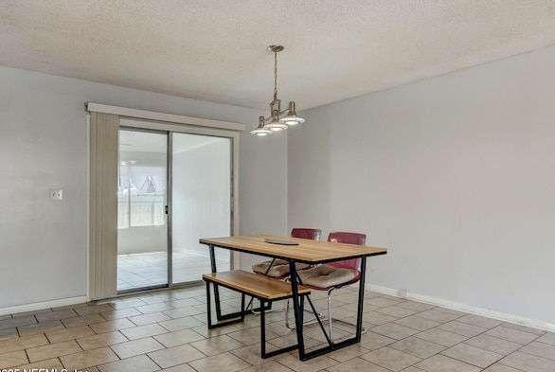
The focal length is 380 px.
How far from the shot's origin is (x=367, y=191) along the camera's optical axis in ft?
15.9

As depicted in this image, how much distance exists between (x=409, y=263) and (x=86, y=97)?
13.7 ft

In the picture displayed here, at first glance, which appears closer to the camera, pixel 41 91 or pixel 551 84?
pixel 551 84

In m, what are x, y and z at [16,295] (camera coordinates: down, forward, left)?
(1.13, 3.93, 2.67)

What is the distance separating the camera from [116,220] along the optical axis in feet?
14.7

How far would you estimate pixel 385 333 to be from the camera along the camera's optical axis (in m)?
3.20

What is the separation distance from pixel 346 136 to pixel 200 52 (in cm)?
238

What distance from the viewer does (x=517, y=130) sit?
3.46 m

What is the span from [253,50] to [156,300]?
115 inches

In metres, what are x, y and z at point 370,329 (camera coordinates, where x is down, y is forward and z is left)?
(1.27, 3.30, -0.83)

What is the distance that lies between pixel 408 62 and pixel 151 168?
330 centimetres

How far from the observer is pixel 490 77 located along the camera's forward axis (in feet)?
12.0

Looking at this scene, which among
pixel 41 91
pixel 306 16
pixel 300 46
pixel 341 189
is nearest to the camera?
pixel 306 16

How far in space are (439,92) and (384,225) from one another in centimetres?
168

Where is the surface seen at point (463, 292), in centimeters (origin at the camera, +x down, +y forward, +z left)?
(109, 381, -192)

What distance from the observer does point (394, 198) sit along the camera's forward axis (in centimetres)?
451

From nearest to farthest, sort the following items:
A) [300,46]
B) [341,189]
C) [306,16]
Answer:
[306,16] → [300,46] → [341,189]

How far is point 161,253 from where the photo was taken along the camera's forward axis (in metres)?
4.89

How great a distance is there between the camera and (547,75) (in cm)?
328

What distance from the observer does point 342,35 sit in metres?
3.12

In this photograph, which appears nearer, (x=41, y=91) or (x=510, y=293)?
(x=510, y=293)

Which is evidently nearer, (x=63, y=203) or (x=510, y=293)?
(x=510, y=293)

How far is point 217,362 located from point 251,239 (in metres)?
1.30
